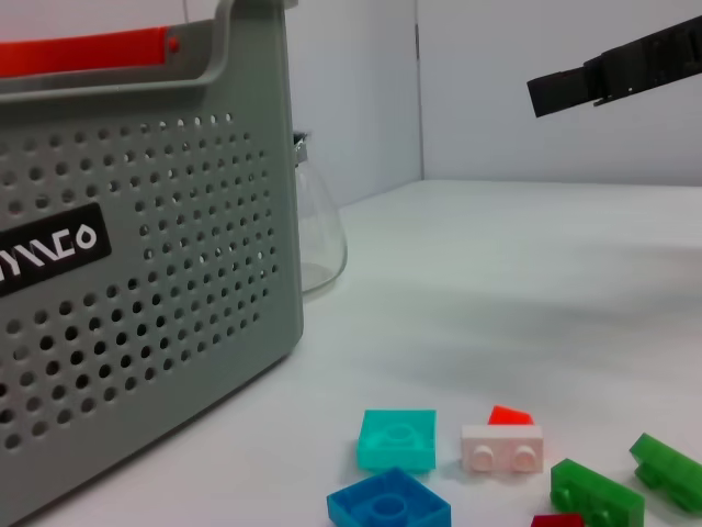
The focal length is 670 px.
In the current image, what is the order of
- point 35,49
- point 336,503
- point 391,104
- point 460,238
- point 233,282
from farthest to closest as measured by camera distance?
point 391,104, point 460,238, point 35,49, point 233,282, point 336,503

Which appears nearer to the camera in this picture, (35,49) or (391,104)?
(35,49)

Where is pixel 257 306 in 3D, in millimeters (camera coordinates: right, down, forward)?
(-45, 20, 350)

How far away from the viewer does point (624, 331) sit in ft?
1.278

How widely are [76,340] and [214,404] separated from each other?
0.100 m

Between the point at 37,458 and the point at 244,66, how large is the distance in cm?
19.3

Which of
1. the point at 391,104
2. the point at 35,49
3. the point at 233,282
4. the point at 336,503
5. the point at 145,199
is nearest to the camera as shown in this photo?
the point at 336,503

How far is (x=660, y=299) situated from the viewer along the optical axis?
1.414 ft

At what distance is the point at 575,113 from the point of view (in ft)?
2.647

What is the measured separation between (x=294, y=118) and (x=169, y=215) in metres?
0.453

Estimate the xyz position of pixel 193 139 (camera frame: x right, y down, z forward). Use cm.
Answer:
(-6.7, -5.7, 30.0)

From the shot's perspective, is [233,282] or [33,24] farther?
[33,24]

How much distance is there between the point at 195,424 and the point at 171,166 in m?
0.125

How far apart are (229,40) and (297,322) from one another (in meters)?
0.159

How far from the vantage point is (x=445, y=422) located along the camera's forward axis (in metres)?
0.311

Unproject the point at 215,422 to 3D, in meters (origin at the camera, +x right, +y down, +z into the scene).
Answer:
(-0.063, 0.075, 0.327)

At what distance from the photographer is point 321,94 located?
75.5 cm

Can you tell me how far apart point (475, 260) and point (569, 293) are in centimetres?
10.5

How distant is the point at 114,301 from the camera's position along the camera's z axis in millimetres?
273

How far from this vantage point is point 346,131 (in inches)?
31.40

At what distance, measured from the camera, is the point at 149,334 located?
0.289m

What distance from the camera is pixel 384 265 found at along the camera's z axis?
55.9cm

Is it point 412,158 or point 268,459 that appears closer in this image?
point 268,459
